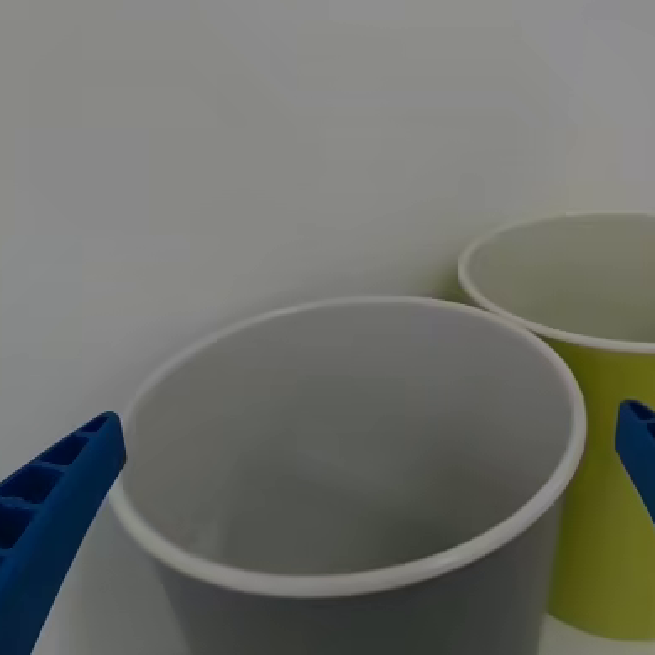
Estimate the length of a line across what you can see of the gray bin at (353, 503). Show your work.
Actual size ~ 15.9 cm
Opposite edges: (128, 534), (556, 534)
Size in pixels = 556 - 128 = 428 px
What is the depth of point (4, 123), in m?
0.29
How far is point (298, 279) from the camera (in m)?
0.40
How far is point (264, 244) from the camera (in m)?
0.38
